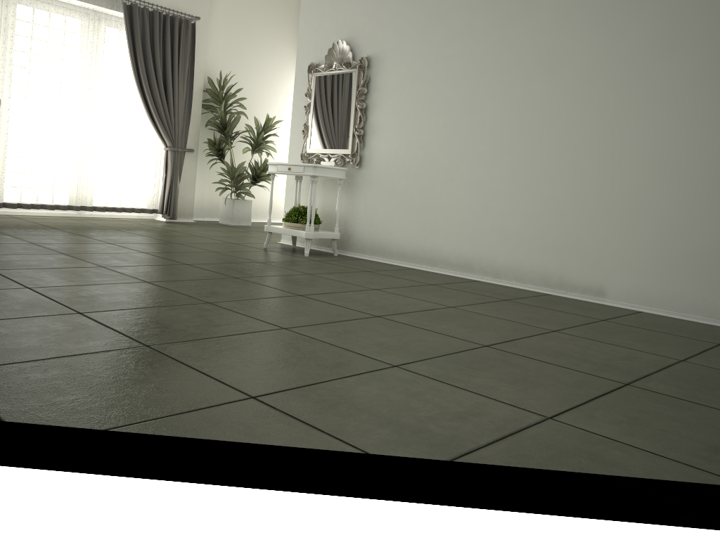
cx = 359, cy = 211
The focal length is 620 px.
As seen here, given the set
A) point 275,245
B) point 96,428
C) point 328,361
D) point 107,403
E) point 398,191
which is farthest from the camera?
point 275,245

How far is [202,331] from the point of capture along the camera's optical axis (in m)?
2.44

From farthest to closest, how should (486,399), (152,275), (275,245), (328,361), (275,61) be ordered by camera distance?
(275,61), (275,245), (152,275), (328,361), (486,399)

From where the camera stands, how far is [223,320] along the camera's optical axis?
2.67m

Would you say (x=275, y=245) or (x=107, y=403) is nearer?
(x=107, y=403)

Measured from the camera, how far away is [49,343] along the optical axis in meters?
2.10

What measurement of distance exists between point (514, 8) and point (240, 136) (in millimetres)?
5060

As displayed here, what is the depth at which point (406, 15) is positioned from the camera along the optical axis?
5379mm

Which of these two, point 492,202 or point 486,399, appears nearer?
point 486,399

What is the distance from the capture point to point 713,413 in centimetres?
196

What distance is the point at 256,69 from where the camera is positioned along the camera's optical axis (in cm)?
931

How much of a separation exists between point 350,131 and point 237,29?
4.16 meters

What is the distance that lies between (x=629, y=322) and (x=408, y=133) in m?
2.50

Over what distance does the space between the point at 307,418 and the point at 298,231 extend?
154 inches

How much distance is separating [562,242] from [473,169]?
92 cm

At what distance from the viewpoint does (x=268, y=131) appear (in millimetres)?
8655

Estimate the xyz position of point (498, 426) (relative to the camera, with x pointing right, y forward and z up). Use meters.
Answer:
(0.37, 1.68, -0.58)

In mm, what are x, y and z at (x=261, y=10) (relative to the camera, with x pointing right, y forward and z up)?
(-1467, 9285, 2998)

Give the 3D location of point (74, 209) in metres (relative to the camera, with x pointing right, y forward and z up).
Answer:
(-3.32, 7.21, 0.02)

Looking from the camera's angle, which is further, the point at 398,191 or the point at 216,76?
the point at 216,76

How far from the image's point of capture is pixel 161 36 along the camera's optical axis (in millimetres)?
7619

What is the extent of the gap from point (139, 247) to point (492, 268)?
2.79m

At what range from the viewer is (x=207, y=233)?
6.86 meters
